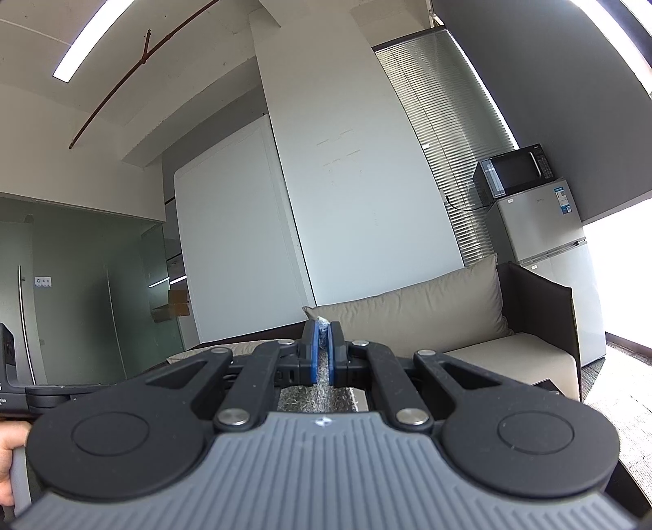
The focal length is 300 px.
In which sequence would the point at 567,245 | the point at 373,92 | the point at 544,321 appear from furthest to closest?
the point at 373,92 → the point at 567,245 → the point at 544,321

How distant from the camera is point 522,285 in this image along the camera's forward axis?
1.088 metres

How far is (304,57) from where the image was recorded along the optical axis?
2.021m

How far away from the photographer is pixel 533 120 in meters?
1.361

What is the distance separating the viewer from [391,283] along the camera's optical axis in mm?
1699

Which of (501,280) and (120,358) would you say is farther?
(120,358)

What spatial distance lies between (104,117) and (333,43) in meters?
2.981

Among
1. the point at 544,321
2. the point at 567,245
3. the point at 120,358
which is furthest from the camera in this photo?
the point at 120,358

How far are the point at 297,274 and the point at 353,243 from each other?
411 mm

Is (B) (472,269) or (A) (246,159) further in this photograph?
(A) (246,159)

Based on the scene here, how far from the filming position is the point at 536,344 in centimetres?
85.3

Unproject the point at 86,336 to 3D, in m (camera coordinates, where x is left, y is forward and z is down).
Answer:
(2.493, 2.389, 0.814)

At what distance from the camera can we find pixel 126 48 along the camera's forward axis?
1.990 meters

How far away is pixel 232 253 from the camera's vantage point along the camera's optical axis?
212.4cm

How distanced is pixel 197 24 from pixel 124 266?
2.863m

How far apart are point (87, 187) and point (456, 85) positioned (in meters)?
3.978

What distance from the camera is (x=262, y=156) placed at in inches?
82.22

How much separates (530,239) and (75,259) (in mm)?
3972

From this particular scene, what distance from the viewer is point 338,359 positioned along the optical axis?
0.100 m

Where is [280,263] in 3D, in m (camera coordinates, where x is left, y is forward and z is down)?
(0.275, 1.964, 0.028)

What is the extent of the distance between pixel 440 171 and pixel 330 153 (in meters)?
0.833

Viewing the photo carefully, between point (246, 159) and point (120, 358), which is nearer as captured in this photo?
point (246, 159)

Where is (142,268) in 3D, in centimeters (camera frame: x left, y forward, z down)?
(232.2, 340.3, 12.0)
